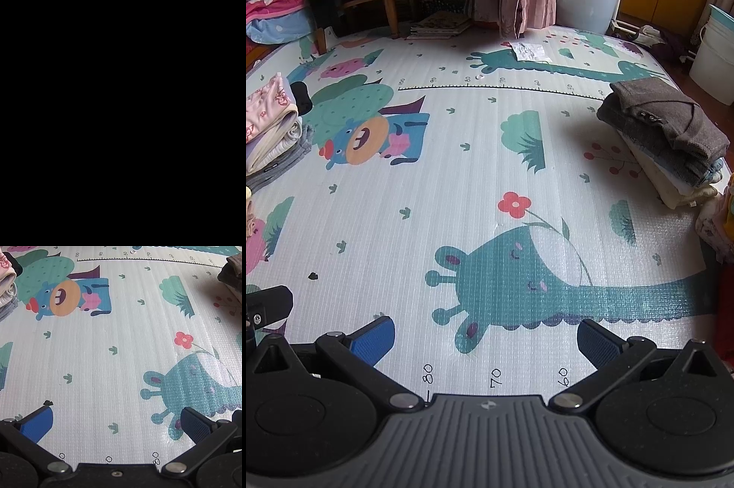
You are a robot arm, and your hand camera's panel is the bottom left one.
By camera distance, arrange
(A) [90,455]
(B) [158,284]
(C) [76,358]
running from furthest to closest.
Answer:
(B) [158,284] > (C) [76,358] > (A) [90,455]

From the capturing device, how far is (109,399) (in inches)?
17.65

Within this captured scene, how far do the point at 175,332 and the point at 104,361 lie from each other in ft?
0.72

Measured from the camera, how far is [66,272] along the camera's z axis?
2.151 ft

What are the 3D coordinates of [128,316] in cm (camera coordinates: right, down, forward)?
(2.1, -14.9, 56.6)

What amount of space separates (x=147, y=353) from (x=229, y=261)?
1.488 feet

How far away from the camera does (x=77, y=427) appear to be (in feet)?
1.36

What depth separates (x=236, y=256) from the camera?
543mm

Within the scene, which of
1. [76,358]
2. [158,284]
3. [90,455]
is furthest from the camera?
[158,284]

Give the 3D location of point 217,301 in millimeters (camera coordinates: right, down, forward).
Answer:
(349, -232, 626)

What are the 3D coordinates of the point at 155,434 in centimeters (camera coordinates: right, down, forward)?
(7.7, 14.8, 41.6)

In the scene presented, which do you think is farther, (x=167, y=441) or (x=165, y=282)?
(x=165, y=282)

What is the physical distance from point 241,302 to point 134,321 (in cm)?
43.6

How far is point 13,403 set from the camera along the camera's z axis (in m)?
0.43

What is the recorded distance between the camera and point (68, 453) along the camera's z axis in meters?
0.39

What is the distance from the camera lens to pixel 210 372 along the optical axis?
0.49 meters

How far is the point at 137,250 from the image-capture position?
74.4 cm

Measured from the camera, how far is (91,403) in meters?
0.44

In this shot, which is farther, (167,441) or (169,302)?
(169,302)

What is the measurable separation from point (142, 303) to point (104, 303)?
0.385ft

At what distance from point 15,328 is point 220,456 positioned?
1.994ft

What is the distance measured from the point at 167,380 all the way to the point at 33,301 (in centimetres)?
48.5

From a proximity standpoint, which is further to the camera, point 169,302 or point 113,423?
point 169,302
